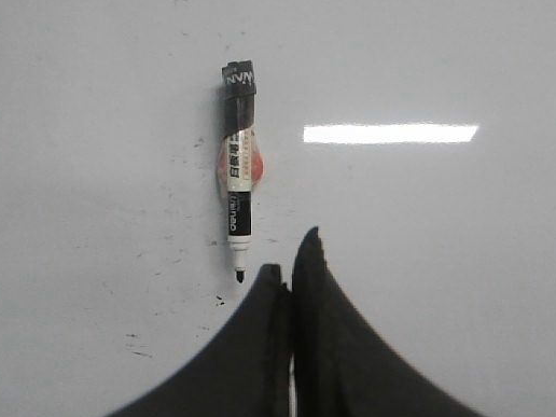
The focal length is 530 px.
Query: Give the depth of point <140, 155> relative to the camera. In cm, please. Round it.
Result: approximately 35 cm
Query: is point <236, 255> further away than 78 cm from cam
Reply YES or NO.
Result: NO
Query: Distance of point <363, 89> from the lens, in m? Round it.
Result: approximately 0.34 m
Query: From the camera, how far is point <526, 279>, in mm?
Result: approximately 357 mm
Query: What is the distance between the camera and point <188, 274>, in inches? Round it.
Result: approximately 14 in
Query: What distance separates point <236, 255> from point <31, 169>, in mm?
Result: approximately 144 mm
